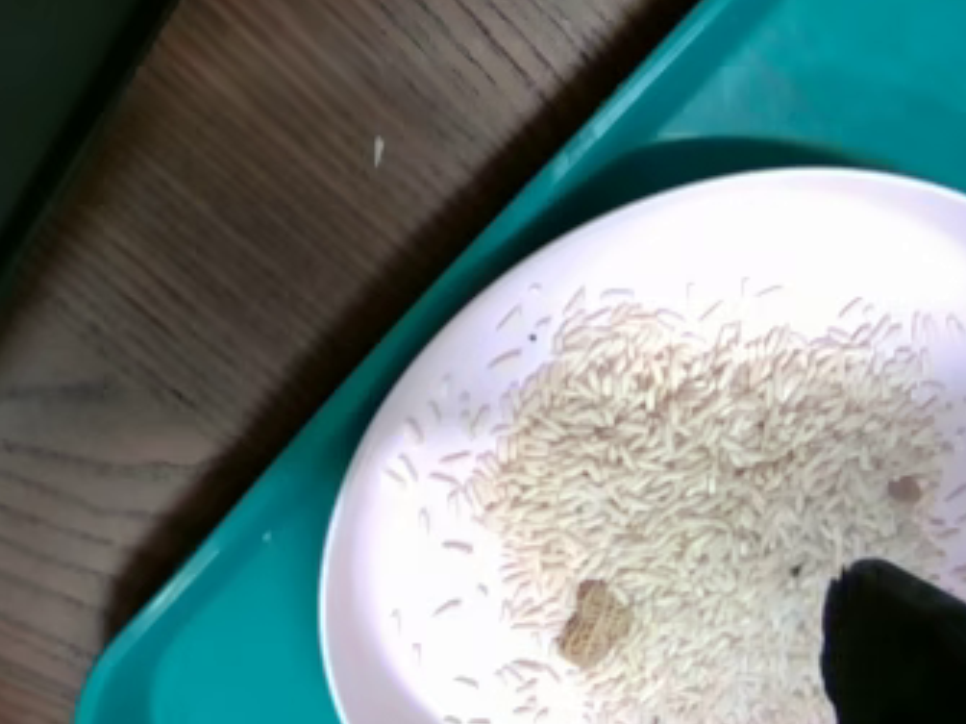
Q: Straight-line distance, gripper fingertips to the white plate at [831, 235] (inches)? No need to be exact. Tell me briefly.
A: Roughly 6 in.
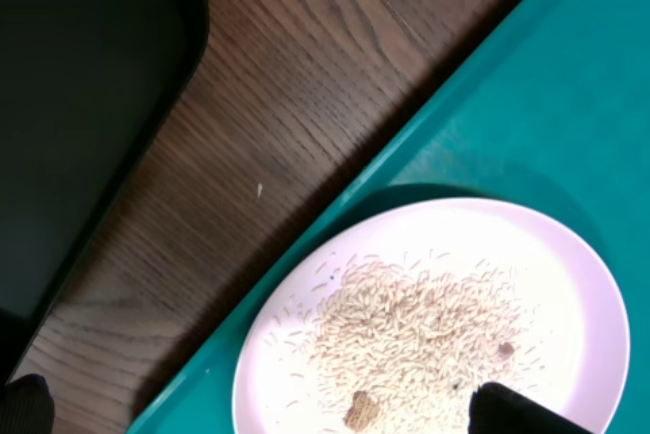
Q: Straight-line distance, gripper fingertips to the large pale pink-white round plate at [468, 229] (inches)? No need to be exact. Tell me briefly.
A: Roughly 5 in.
